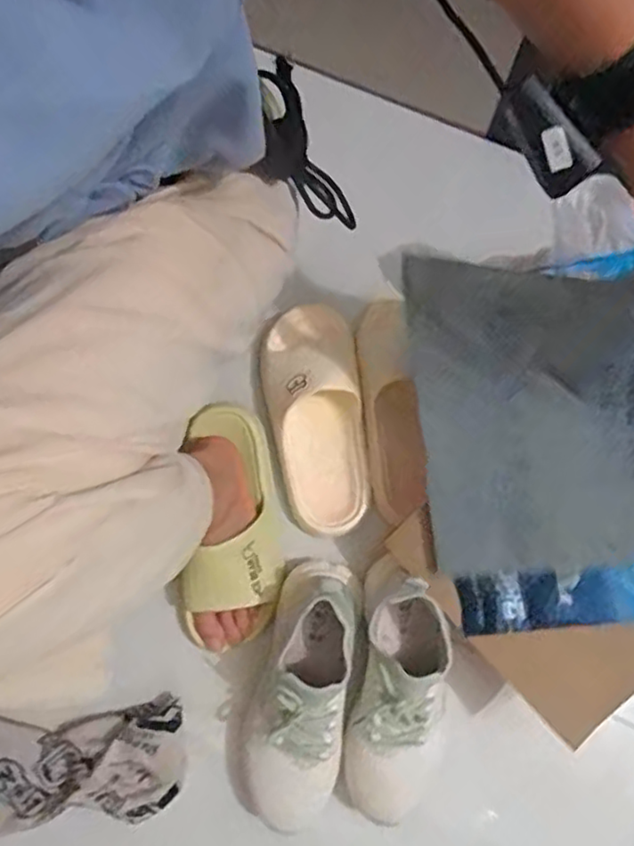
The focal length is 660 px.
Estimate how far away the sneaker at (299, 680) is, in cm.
64.9
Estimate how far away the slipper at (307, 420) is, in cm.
74.6
